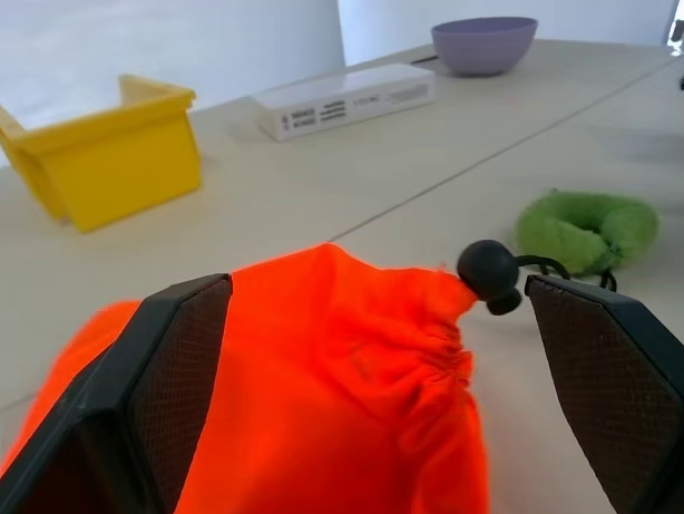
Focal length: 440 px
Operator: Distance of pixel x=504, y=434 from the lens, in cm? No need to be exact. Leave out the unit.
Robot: 14
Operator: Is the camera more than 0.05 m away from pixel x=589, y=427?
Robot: Yes
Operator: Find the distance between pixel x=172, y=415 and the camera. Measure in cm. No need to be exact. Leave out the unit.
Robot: 7
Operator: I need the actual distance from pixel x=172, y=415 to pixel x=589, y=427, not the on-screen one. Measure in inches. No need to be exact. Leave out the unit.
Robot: 3
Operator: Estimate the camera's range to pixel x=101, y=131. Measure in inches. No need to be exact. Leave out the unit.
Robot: 12
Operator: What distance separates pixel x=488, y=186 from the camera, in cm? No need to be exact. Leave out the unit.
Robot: 31
